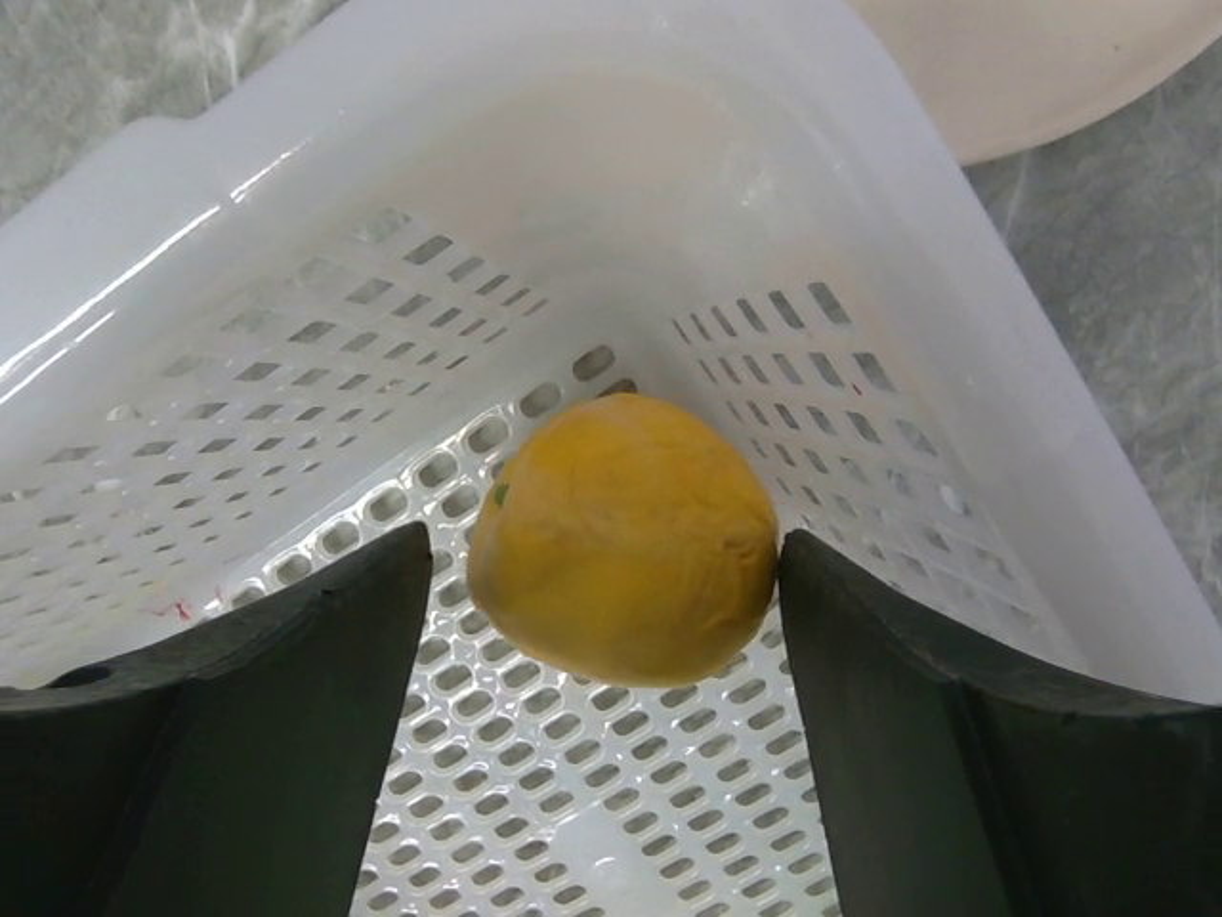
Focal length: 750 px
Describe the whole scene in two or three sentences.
A rounded yellow-orange object, possibly a fruit, sits between two dark gripper fingers near the corner of a white plastic basket with many small holes. The basket rests on a mottled grey surface. Part of a pale, pinkish round-edged item is visible at the top right.

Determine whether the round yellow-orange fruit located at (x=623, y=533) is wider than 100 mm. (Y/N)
N

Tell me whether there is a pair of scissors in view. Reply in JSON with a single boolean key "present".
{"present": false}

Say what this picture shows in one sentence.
A gripper's two dark fingers are on either side of a roundish yellow-orange object inside a perforated white plastic basket.

